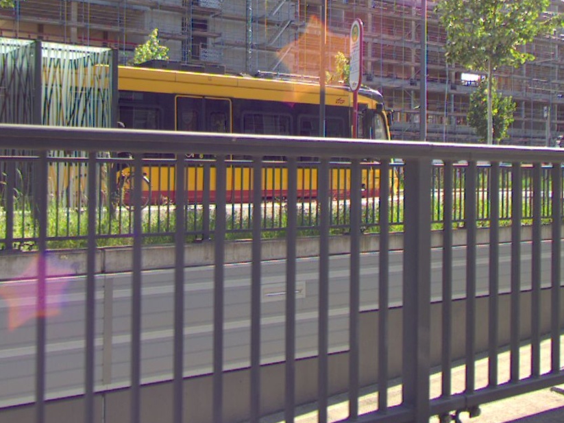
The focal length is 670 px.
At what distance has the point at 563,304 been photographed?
12977 millimetres

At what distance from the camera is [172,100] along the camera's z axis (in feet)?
49.2

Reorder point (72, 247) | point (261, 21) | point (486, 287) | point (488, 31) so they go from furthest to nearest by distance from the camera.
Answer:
point (261, 21)
point (488, 31)
point (486, 287)
point (72, 247)

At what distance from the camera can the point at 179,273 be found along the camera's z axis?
26.7 feet

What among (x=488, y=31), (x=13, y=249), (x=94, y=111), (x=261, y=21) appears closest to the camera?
(x=13, y=249)

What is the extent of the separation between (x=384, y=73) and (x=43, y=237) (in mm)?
56363

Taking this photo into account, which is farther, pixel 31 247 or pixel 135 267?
pixel 135 267

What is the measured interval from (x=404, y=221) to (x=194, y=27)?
47.7 m

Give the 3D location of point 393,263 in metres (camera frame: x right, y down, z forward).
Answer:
(1.60, 0.73, 10.28)

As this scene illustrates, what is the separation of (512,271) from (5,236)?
8.46 meters

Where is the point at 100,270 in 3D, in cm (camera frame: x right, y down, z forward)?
(-206, 64, 751)

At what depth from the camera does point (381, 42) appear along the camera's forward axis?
6298 cm

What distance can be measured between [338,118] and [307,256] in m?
9.17

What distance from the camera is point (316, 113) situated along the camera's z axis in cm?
1283

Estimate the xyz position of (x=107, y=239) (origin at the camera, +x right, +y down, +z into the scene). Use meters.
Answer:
(-2.21, 0.34, 8.36)

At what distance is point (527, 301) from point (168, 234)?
675cm

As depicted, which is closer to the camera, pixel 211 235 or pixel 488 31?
pixel 211 235

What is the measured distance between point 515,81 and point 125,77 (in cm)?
6553

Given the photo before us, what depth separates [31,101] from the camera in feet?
30.9

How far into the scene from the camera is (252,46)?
5286 cm

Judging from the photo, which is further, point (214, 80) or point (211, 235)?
point (214, 80)

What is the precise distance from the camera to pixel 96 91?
1003 cm

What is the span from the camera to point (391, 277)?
33.7ft
